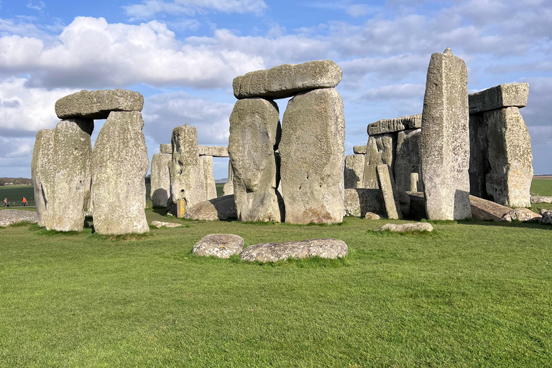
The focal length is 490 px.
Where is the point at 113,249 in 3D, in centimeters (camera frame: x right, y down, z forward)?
(-292, 117, 886)

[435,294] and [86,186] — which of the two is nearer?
[435,294]

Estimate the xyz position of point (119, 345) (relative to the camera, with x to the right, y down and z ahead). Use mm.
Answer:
(-1252, 1293, 3943)

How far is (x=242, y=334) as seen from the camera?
4.04m

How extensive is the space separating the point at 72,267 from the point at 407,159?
55.8 ft

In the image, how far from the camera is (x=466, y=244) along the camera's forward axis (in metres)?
8.17

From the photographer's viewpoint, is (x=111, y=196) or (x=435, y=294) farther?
(x=111, y=196)

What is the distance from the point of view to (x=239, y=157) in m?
13.9

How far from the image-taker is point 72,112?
10.9m

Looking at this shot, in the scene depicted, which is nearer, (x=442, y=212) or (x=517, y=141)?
(x=442, y=212)

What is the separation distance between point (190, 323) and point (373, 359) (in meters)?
1.74

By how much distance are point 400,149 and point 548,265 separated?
16154 millimetres

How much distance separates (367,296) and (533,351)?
1.76m

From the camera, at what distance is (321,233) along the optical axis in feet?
33.5

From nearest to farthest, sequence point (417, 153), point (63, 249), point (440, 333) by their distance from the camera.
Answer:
1. point (440, 333)
2. point (63, 249)
3. point (417, 153)

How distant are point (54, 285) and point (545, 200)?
16.8 m

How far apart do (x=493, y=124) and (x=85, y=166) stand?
12.5 meters

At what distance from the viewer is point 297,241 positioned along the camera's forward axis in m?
7.03

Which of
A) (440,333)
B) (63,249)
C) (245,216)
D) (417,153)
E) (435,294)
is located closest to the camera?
(440,333)

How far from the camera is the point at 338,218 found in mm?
12484

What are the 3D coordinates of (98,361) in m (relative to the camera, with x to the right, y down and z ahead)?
(-1.32, 1.32, 3.66)

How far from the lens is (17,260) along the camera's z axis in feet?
25.6

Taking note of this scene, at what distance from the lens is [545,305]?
4473 millimetres
